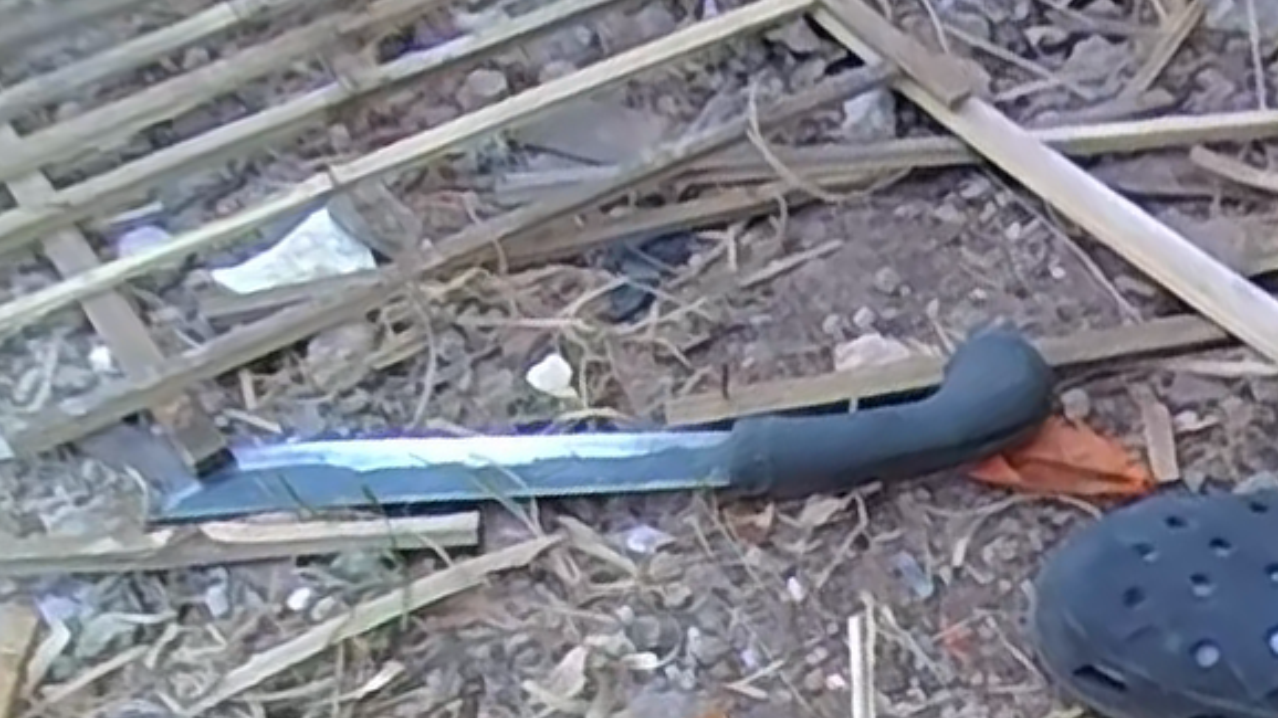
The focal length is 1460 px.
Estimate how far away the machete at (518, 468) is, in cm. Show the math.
Endpoints: (159, 518), (1055, 378)
Physical size ≈ 39.6 cm
Apparent size = √((1055 − 159)² + (518 − 378)²) = 907 px
Depth = focal length × physical size ÷ apparent size = 1460 × 39.6 ÷ 907 = 63.7 cm
